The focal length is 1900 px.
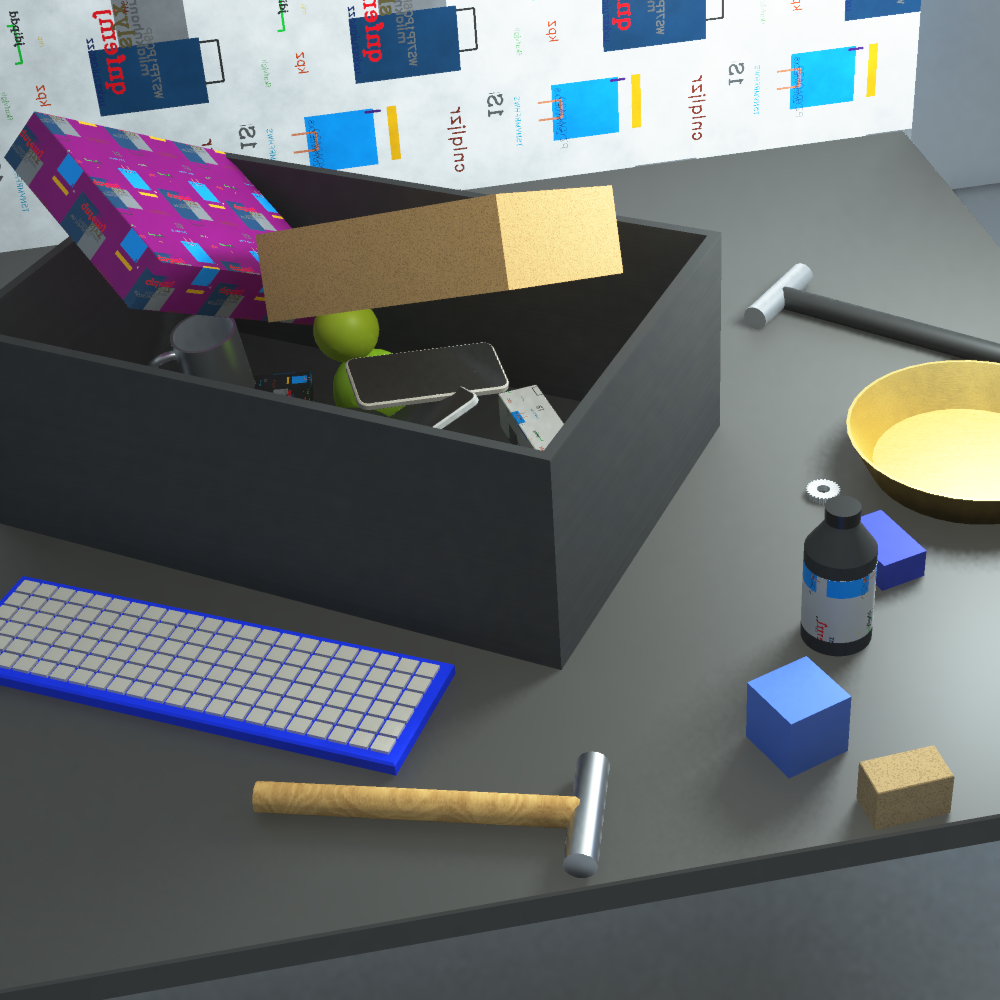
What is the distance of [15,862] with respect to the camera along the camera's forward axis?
1488mm

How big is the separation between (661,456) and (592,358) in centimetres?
20.1

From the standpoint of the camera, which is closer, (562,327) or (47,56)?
(562,327)

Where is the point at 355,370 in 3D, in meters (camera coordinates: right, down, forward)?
(-0.139, -0.125, 1.830)

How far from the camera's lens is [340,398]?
6.270 feet

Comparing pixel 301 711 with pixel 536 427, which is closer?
pixel 301 711

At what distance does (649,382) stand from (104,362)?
481mm

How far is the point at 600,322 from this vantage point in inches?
74.73

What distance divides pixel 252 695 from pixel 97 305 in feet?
1.685

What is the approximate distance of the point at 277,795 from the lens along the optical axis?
1.497m

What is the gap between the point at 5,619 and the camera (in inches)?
67.34

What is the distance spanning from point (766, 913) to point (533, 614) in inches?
30.30

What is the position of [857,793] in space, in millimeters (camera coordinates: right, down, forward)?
(279, 229, 1484)

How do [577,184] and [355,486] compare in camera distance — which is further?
[577,184]

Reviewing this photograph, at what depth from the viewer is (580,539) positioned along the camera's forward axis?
1608mm

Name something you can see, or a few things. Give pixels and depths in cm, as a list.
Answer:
- gear (822, 486): 181.7 cm
- box (905, 787): 144.0 cm

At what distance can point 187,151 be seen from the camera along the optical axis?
1927mm

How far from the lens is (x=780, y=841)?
4.781 feet
